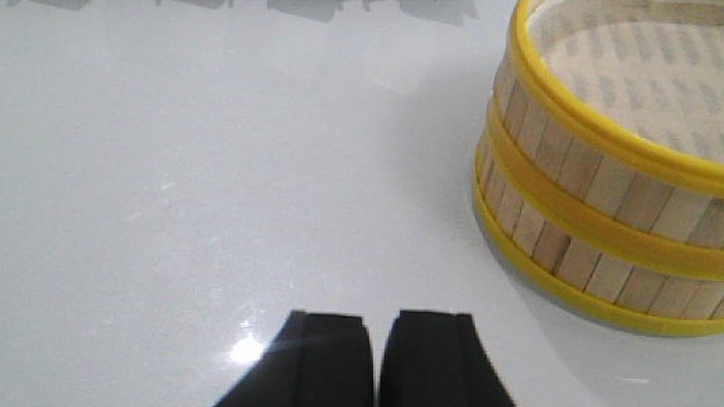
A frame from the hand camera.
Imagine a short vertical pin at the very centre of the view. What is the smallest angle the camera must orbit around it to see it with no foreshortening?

~46 deg

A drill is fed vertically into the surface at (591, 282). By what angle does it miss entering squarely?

~90 deg

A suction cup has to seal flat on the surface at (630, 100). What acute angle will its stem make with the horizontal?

~88 deg

